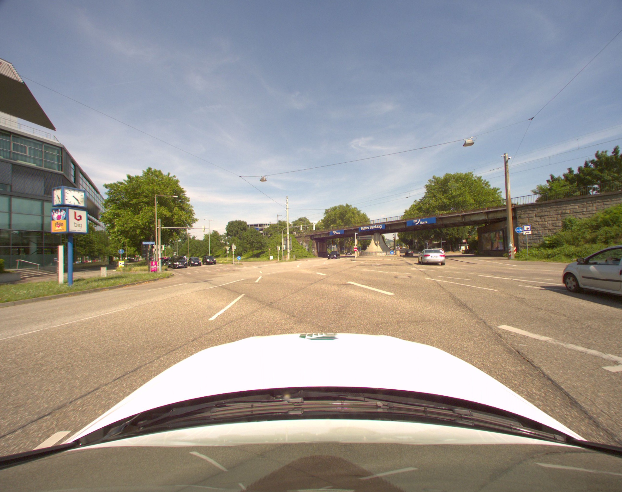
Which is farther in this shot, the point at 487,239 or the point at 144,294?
the point at 487,239

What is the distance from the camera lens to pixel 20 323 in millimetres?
5761

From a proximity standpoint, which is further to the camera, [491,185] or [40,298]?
[491,185]

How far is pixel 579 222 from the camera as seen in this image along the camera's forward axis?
2279cm

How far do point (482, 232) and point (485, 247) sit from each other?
8.42 ft

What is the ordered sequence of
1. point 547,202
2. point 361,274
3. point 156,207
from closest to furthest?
point 361,274
point 547,202
point 156,207

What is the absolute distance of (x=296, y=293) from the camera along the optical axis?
24.3 feet

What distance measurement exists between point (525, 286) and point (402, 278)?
158 inches

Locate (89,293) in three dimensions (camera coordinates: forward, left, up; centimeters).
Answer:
(1119, 1088, -231)

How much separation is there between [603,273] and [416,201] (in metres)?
78.2

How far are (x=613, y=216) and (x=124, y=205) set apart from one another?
5883cm

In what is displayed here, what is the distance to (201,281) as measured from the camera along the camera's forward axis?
12737 mm

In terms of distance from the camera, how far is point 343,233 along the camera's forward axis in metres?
54.9

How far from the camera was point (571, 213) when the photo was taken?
81.3ft

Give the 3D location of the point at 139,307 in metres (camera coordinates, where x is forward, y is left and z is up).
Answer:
(6.66, 5.04, -1.78)

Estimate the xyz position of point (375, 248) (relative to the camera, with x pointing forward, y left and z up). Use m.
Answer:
(46.61, -12.12, -0.65)

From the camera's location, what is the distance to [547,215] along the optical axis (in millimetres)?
26306

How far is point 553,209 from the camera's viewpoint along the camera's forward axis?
25.9 meters

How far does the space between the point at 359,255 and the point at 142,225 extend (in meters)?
35.8

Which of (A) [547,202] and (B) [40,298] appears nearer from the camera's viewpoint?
(B) [40,298]

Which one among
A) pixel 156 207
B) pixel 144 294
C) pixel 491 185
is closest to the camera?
pixel 144 294

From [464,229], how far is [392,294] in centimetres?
6380

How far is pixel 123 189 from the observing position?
33.6m
